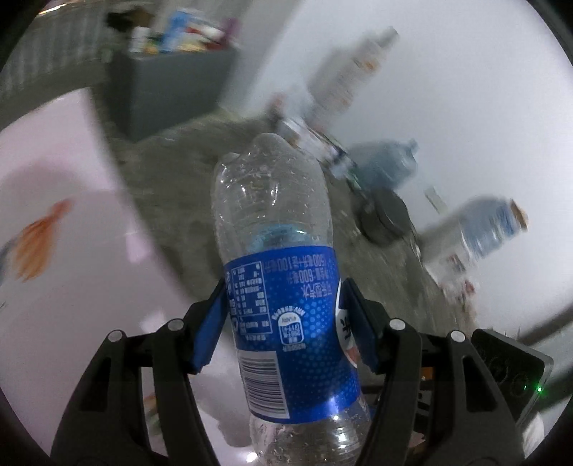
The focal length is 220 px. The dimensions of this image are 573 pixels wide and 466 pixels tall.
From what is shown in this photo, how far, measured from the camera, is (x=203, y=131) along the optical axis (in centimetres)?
97.6

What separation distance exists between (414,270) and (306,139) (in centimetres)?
104.9

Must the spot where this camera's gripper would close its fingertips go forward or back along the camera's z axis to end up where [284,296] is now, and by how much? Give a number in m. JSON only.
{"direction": "back", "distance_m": 0.043}

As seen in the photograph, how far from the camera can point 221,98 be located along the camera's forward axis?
104.7 cm

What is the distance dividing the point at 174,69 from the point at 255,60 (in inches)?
18.84

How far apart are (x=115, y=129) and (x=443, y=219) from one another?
2078 millimetres

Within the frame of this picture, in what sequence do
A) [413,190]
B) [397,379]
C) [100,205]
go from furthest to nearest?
[413,190] > [100,205] > [397,379]

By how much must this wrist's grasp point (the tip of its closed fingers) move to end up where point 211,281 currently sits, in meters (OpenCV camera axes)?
(-0.244, 0.136, 0.520)

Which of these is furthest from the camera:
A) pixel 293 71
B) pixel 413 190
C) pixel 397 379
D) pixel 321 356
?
pixel 413 190

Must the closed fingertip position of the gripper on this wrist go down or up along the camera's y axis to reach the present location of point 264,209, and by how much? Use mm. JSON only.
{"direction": "up", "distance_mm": 44}

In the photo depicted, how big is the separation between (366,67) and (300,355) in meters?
1.411

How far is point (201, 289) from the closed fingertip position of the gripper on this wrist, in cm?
58.1

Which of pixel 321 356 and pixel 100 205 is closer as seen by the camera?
pixel 321 356

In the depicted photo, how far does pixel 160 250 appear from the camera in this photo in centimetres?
61.4

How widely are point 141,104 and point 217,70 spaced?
1.350 ft

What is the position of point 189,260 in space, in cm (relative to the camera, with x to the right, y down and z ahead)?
(-31.8, 10.5, 64.7)

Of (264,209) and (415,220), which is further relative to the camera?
(415,220)

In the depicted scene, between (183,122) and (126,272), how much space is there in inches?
40.43

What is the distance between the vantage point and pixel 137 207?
2.076ft

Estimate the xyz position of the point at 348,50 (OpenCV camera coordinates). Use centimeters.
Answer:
(40.1, -118.3, 107.0)

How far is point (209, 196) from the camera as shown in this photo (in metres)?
0.806

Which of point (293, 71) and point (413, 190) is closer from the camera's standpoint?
point (293, 71)

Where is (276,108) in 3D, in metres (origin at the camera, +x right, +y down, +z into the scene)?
(-0.078, -0.745, 1.229)

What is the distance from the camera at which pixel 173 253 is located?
0.633 meters

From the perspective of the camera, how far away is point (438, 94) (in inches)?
36.17

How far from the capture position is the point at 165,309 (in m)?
0.168

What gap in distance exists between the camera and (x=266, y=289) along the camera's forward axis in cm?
8.9
